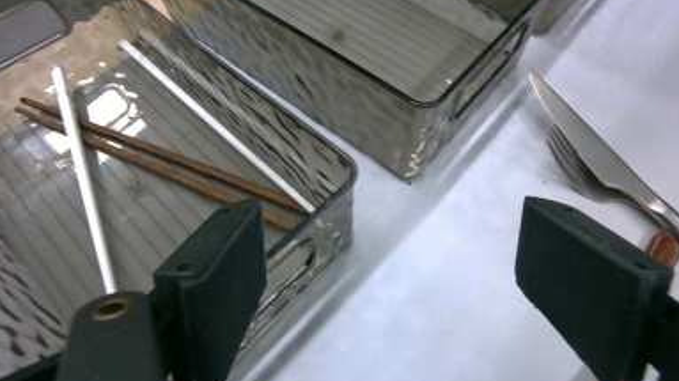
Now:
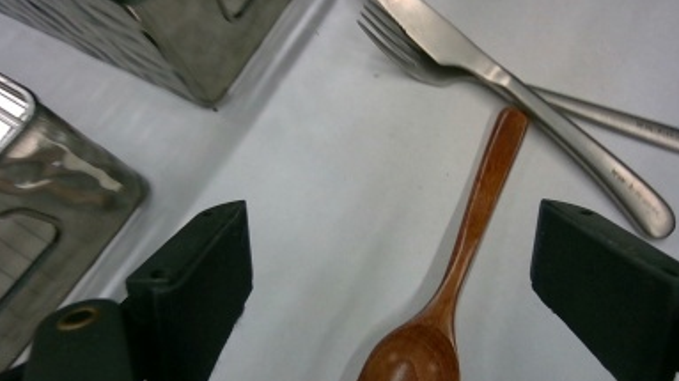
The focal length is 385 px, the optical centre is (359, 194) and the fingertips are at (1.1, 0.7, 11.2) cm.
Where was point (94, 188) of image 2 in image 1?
[338, 232]
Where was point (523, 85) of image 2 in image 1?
out of view
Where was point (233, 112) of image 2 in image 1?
[423, 188]
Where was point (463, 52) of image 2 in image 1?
[627, 180]
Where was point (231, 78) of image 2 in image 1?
[428, 161]
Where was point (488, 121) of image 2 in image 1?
[641, 240]
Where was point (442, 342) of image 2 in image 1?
out of view
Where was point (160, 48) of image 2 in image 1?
[409, 136]
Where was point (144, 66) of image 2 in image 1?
[370, 140]
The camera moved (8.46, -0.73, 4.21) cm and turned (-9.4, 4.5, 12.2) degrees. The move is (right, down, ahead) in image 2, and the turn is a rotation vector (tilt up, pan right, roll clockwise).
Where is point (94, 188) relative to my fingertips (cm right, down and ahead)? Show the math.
Same point in image 1: (338, 232)
Lens distortion: small
Corrected for the turn = (338, 232) rotated by (9.4, -4.5, -12.2) degrees = (310, 176)
Disparity in x = 310 - 94 = 216 px
Pixels from centre = 310 - 359 = -49 px
Depth = (focal length × move right - pixels from centre × move ahead) / disparity = (385 × 8.46 - (-49) × 4.21) / 216 = (3257.1 - (-206.29)) / 216 = 3463.39 / 216 = 16.0 cm
Right of the camera = (x - centre x) × depth / focal length = (94 - 359) × 16.0 / 385 = -11.0 cm
Down from the camera = (y - centre y) × depth / focal length = (188 - 194) × 16.0 / 385 = -0.2 cm
Offset = (right, down, depth) - fingertips = (-11.0, -0.2, 16.0) - (1.1, 0.7, 11.2) = (-12.1, -0.9, 4.8) cm
Is that point where the fingertips would close? no
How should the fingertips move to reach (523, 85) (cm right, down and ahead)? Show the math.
Same point in image 1: out of view, so can't triangulate
Depth ≈ 19.5 cm
Right of the camera = (x - centre x) × depth / focal length = (523 - 359) × 19.5 / 385 = 8.3 cm
Down from the camera = (y - centre y) × depth / focal length = (85 - 194) × 19.5 / 385 = -5.5 cm
Offset = (right, down, depth) - fingertips = (8.3, -5.5, 19.5) - (1.1, 0.7, 11.2) = (7.2, -6.2, 8.3) cm
Is that point where the fingertips would close? no
